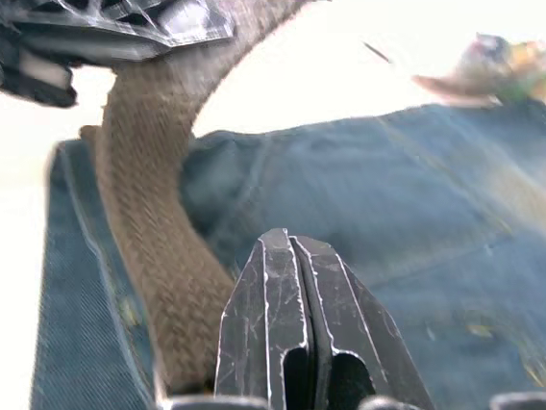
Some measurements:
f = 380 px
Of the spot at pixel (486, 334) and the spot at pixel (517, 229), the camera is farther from the spot at pixel (517, 229).
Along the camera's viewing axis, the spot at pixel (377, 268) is 0.197 m out.
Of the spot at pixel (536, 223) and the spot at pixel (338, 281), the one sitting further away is the spot at pixel (536, 223).
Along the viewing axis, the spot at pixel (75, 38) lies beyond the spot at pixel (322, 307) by 0.064 m.
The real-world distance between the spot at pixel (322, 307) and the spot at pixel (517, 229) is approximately 0.229 m.
